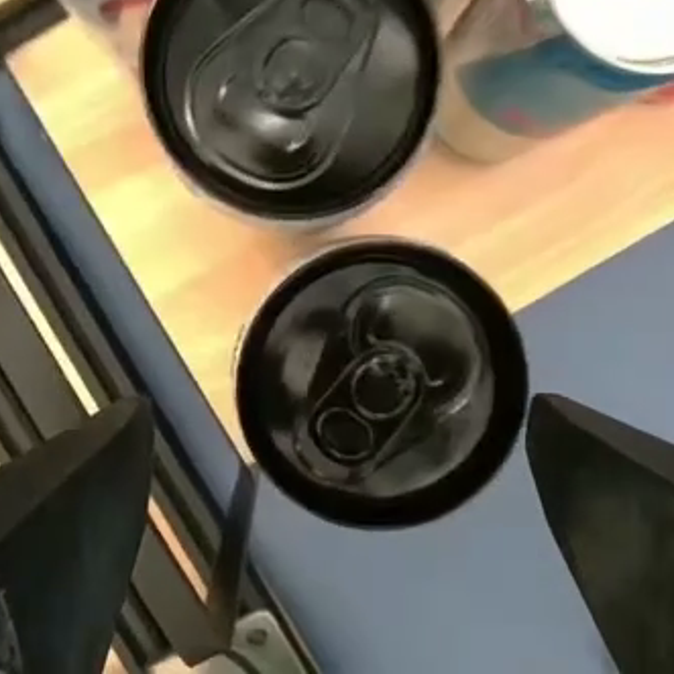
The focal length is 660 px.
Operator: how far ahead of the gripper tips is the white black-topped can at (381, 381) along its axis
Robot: 0.016 m
